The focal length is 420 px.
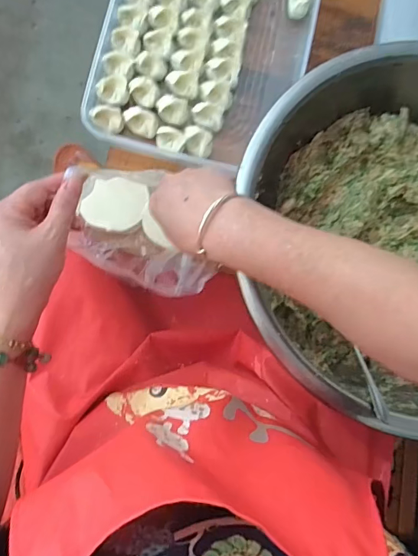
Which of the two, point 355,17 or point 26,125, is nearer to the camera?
point 355,17

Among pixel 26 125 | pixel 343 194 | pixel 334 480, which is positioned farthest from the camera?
pixel 26 125

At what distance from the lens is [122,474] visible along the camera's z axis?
23.8cm

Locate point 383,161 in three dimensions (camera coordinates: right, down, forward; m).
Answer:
(0.198, -0.133, 0.499)

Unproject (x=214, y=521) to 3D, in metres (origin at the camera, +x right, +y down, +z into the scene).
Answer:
(0.002, 0.146, 0.253)

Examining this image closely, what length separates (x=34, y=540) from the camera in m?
0.227

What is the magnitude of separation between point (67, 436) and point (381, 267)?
13.92 inches

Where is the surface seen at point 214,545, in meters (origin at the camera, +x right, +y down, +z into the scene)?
(0.003, 0.150, 0.237)

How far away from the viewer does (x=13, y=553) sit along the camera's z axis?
0.751 feet

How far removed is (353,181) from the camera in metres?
0.515

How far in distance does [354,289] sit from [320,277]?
0.024m

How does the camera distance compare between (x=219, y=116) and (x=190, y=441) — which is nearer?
(x=190, y=441)

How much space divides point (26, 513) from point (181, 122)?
1.462ft

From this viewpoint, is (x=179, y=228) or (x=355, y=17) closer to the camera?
(x=179, y=228)

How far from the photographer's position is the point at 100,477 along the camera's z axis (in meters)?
0.242

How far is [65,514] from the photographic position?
234 millimetres

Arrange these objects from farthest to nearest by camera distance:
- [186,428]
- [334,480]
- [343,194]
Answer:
[343,194], [186,428], [334,480]

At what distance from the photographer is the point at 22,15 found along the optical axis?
110.3 centimetres

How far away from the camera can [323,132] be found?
51.7 centimetres

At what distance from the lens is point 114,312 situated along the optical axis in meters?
0.554

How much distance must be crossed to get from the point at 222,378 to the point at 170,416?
0.188m

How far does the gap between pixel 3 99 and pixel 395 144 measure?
979mm

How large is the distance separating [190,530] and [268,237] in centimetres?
20.4
